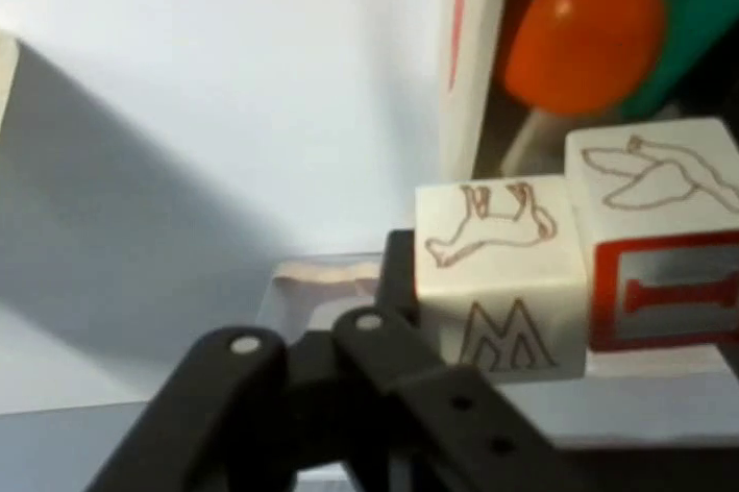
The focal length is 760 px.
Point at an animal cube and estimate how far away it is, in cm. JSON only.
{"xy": [679, 235], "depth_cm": 12.5}
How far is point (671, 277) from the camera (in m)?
0.13
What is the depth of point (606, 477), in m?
0.09
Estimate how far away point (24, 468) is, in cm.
55.7
